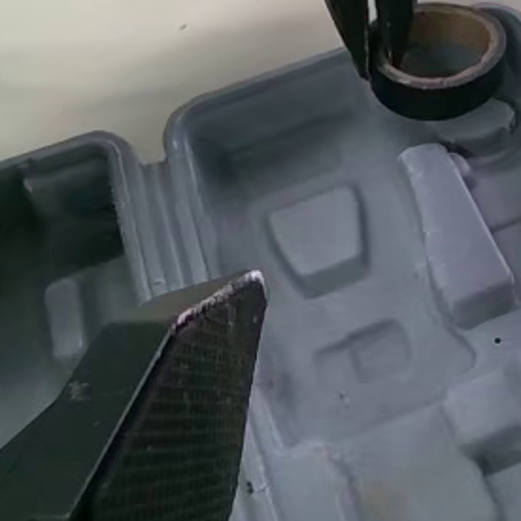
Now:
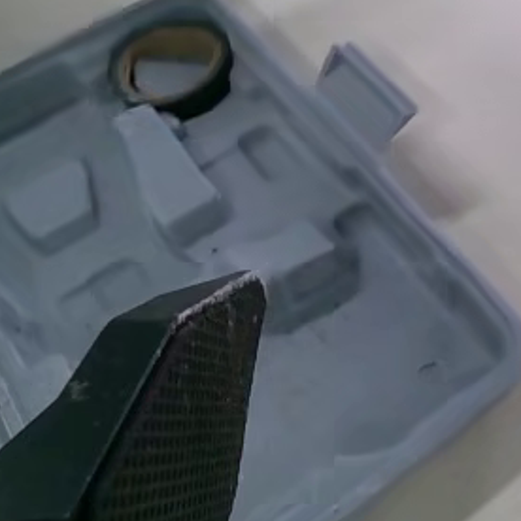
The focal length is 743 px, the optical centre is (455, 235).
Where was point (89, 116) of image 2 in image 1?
[365, 136]
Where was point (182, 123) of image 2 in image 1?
[472, 169]
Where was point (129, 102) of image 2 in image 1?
[412, 129]
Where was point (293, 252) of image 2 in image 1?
out of view
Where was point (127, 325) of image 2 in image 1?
on the gripper
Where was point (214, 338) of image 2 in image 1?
on the gripper
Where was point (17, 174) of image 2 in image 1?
[286, 190]
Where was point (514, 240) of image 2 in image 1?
out of view
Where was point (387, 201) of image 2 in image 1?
out of view
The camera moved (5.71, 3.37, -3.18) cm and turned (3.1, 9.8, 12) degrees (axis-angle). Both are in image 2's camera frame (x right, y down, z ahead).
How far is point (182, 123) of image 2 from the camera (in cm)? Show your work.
Match in image 1: (472, 169)
Lens distortion: small
Corrected for the turn = (472, 169) rotated by (-3.1, -9.8, -12) degrees = (335, 220)
Parallax in x = 335 - 182 = 153 px
Pixels from centre = 335 - 455 = -120 px
Depth = (focal length * move right - pixels from centre * move ahead) / parallax = (743 * 5.71 - (-120) * (-3.18)) / 153 = (4242.53 - 381.6) / 153 = 3860.93 / 153 = 25.2 cm
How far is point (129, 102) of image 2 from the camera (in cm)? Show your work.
Match in image 1: (412, 129)
Lens distortion: small
Corrected for the turn = (412, 129) rotated by (-3.1, -9.8, -12) degrees = (266, 192)
Parallax in x = 266 - 129 = 137 px
Pixels from centre = 266 - 455 = -189 px
Depth = (focal length * move right - pixels from centre * move ahead) / parallax = (743 * 5.71 - (-189) * (-3.18)) / 137 = (4242.53 - 601.02) / 137 = 3641.51 / 137 = 26.6 cm
